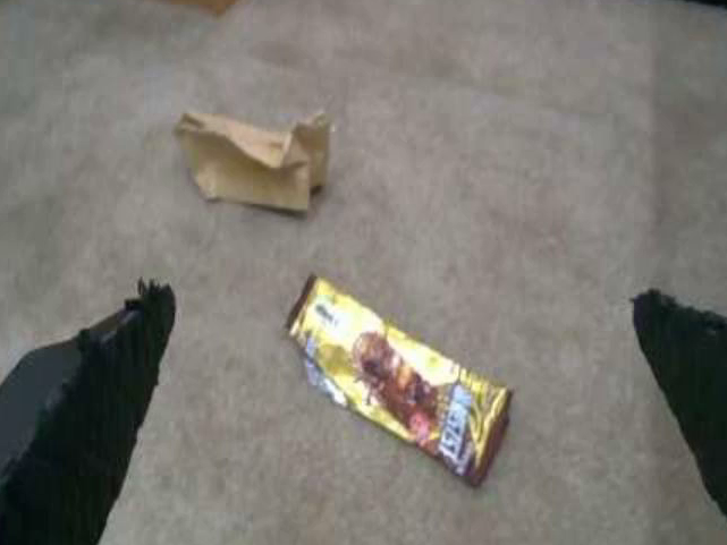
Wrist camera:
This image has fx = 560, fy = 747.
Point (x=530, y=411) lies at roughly 47.4 centimeters from the camera.
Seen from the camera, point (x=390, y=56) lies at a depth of 84.3 centimeters.
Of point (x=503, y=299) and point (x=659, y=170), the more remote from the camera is point (x=659, y=170).
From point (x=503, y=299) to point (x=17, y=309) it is 47.9 centimeters.
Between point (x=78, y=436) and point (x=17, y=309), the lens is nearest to point (x=78, y=436).
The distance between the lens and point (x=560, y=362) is 50.7 centimeters.
